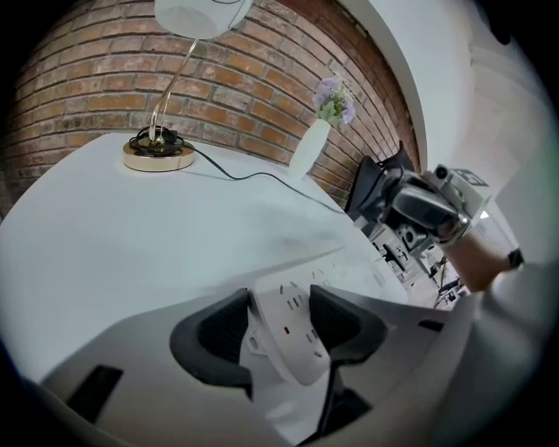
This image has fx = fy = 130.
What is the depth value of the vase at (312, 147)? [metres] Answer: 0.373
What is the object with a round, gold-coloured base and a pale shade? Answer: It is a table lamp.
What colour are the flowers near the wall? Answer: The flowers are purple.
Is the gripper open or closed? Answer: Closed on an object.
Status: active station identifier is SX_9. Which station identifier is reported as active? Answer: The active station identifier is SX_9.
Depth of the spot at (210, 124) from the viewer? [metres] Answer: 0.324
